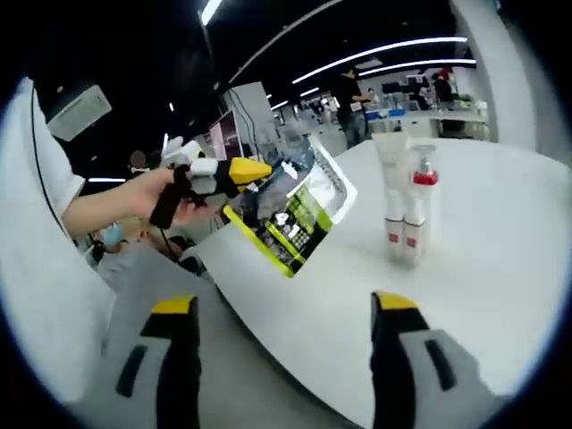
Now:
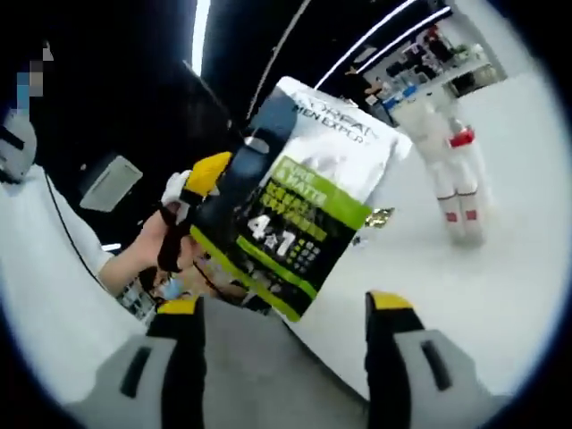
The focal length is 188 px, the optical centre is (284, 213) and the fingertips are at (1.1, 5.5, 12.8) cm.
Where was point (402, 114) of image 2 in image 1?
[381, 140]
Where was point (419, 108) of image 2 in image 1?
[398, 141]
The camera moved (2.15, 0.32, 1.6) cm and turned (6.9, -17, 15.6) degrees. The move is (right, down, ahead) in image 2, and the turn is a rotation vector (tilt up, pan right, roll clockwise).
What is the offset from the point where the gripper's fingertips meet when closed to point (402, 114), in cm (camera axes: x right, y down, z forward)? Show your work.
Same point in image 1: (381, 140)
Lens distortion: too large to triangulate
Estimated depth ≈ 18.2 cm
Right of the camera ≈ 15.3 cm
Down from the camera ≈ -12.8 cm
Offset = (right, down, depth) − fingertips = (15.3, -12.8, 18.2) − (1.1, 5.5, 12.8) = (14.2, -18.3, 5.4) cm
Between the fingers? no
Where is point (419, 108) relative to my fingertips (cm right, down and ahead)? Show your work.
Same point in image 1: (398, 141)
Lens distortion: too large to triangulate
Estimated depth ≈ 15.7 cm
Right of the camera ≈ 16.5 cm
Down from the camera ≈ -12.8 cm
Offset = (right, down, depth) − fingertips = (16.5, -12.8, 15.7) − (1.1, 5.5, 12.8) = (15.4, -18.3, 2.9) cm
Between the fingers? no
